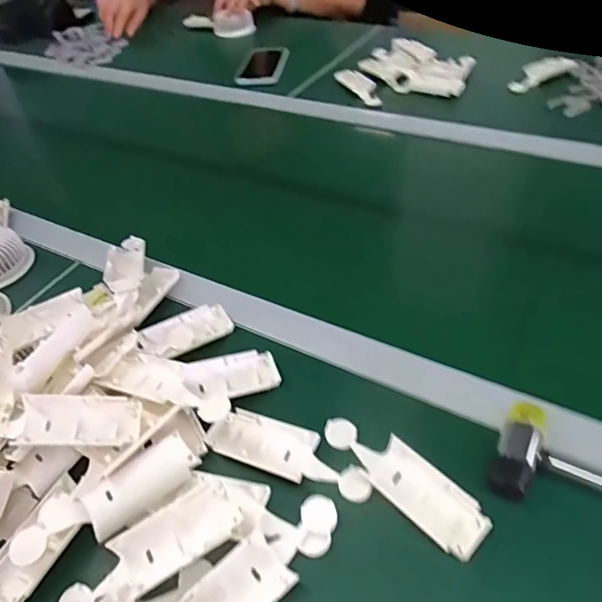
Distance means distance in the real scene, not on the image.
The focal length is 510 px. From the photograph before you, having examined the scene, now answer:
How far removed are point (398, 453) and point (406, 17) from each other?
140.3 centimetres

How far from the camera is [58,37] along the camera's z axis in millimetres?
1171

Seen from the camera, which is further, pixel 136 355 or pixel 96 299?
pixel 96 299

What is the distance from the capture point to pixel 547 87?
826 mm

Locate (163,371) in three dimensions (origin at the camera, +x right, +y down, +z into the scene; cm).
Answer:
(-11.4, 5.9, 42.0)

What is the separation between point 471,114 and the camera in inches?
32.12

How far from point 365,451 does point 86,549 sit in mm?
212

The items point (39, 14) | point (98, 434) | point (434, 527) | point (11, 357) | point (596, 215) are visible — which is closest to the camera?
point (434, 527)

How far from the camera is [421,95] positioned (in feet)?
2.816

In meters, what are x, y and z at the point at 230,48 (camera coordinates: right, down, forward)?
(-0.167, -0.603, 1.211)

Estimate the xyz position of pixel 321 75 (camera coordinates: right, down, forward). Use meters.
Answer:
(0.038, -0.415, 0.934)

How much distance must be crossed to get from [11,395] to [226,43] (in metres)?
1.071

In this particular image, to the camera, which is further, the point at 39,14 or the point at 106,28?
the point at 39,14

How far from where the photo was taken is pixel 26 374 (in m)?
0.390

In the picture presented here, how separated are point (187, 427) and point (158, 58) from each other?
3.325 feet

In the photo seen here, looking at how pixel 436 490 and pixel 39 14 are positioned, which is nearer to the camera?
pixel 436 490

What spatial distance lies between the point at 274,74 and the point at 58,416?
0.789m

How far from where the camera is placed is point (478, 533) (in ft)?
1.119

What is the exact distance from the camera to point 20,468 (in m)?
0.389

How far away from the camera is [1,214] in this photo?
0.661 m

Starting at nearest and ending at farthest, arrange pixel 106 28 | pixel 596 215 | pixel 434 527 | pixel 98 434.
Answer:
pixel 434 527, pixel 98 434, pixel 596 215, pixel 106 28

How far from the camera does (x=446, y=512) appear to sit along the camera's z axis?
35.2 cm

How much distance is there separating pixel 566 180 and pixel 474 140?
0.235 m
